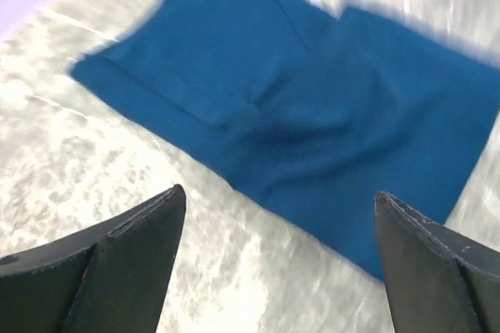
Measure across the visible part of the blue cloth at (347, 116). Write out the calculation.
True size: about 39.2 cm
Opposite edges: (164, 1), (462, 188)
Size in pixels = sqrt((462 - 164)^2 + (188 - 1)^2) = 352 px
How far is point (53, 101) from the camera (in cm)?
40.0
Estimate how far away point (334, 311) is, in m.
0.310
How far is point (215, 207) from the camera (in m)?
0.348
